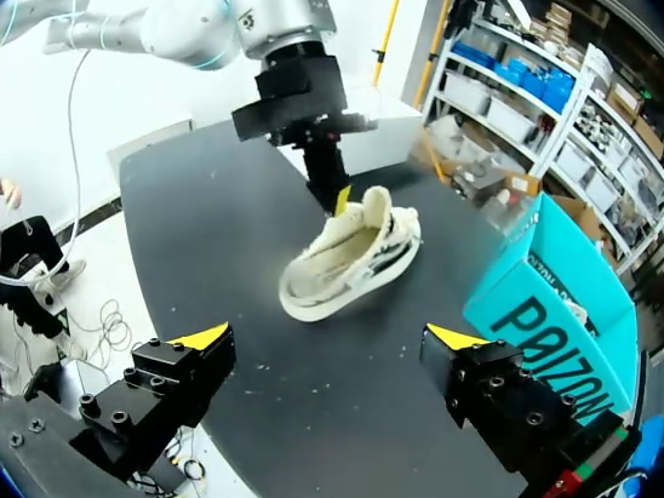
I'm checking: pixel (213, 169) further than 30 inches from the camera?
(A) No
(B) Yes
(A)
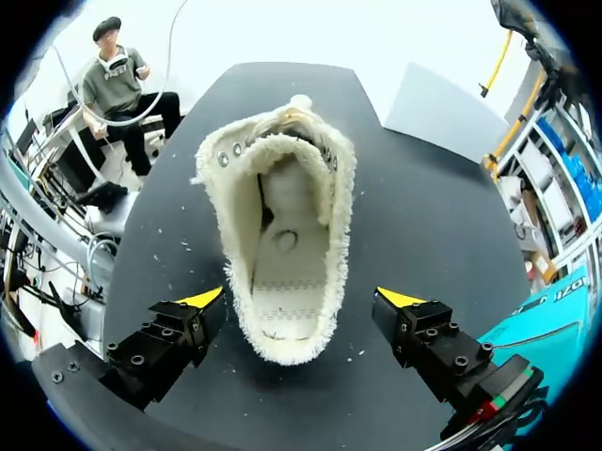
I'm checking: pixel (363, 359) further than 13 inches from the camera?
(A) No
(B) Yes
(A)
